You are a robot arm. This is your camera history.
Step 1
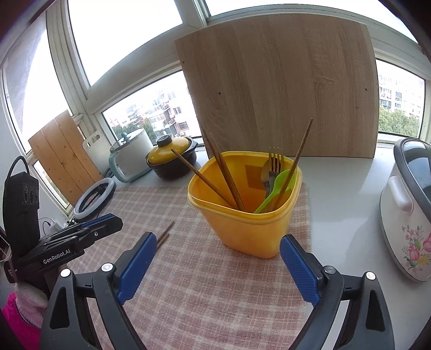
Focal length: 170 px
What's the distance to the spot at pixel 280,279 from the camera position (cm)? About 22.3 centimeters
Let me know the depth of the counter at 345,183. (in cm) About 31.5 centimeters
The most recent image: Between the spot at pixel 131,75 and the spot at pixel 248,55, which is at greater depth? The spot at pixel 131,75
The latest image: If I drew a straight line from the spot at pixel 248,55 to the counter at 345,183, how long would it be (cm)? About 39.5 centimeters
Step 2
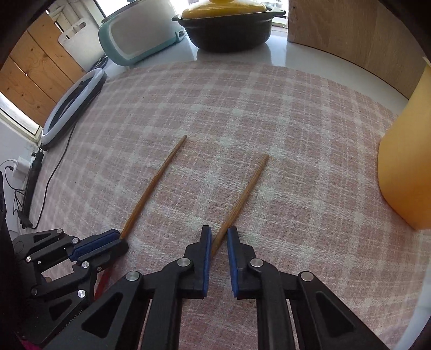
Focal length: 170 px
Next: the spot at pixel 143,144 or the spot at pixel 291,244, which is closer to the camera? The spot at pixel 291,244
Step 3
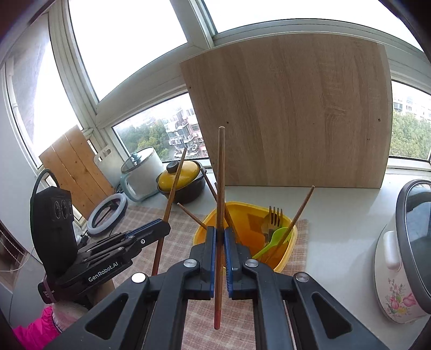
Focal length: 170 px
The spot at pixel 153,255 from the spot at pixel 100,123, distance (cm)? About 71.4 centimeters
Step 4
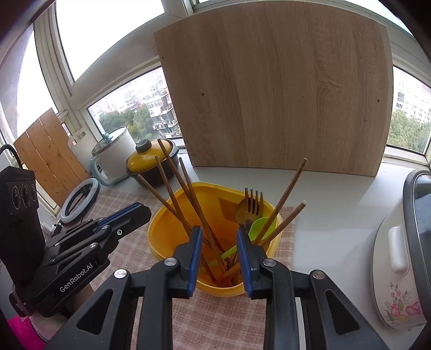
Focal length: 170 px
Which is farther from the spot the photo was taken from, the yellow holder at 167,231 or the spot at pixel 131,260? The spot at pixel 131,260
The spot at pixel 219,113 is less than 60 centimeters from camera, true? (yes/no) Yes
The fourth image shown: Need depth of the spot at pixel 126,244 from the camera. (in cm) About 34.9 centimeters
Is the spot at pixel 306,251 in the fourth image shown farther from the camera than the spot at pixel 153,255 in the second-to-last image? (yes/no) No
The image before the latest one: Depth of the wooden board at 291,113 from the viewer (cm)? About 33.6 centimeters
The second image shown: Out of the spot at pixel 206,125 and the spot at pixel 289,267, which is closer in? The spot at pixel 289,267
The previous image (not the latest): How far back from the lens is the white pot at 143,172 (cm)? About 58.2 centimeters
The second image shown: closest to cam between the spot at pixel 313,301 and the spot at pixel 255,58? The spot at pixel 313,301
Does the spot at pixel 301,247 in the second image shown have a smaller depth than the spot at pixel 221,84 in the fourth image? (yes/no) Yes
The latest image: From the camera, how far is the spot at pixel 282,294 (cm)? About 5.5 centimeters
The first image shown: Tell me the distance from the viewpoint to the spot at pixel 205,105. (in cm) About 43.3 centimeters
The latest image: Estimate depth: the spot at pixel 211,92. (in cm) About 33.0 centimeters
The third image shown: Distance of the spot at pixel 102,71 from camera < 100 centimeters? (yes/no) Yes
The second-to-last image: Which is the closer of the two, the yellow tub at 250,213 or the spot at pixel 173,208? The yellow tub at 250,213
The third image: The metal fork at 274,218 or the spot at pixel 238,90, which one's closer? The metal fork at 274,218
